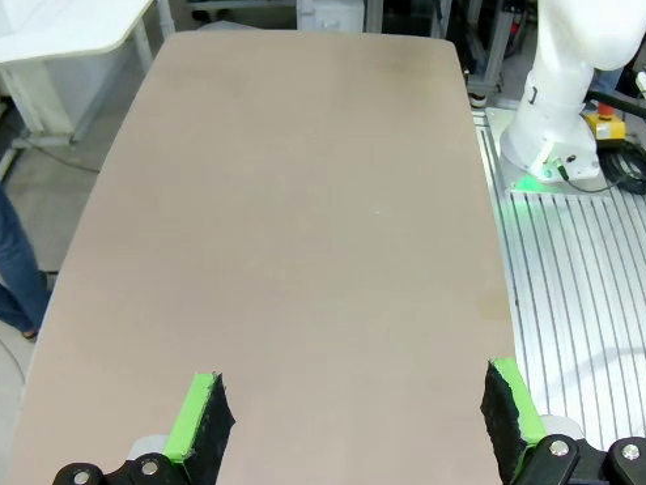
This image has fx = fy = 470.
The spot at pixel [51, 418] and the basket located at [4, 0] sit about 111.5 centimetres from each other.
Comparing how far the basket located at [4, 0] and the spot at pixel [69, 191] are from the camera, the nearer is the basket located at [4, 0].
The spot at pixel [508, 207] sits 83.7 centimetres from the camera.
Between the spot at pixel [323, 119] and the spot at pixel [39, 358], the one closer to the camera is the spot at pixel [39, 358].
The z-distance from the camera to the spot at pixel [51, 418] is 47.4 centimetres.
The camera is separated from the spot at pixel [33, 374] by 50.5 centimetres.
Seen from the camera, the spot at pixel [147, 21] lies at a depth of 254.4 centimetres.
Going straight from the spot at pixel [33, 374] to the spot at pixel [323, 119] covers 58.0 centimetres.
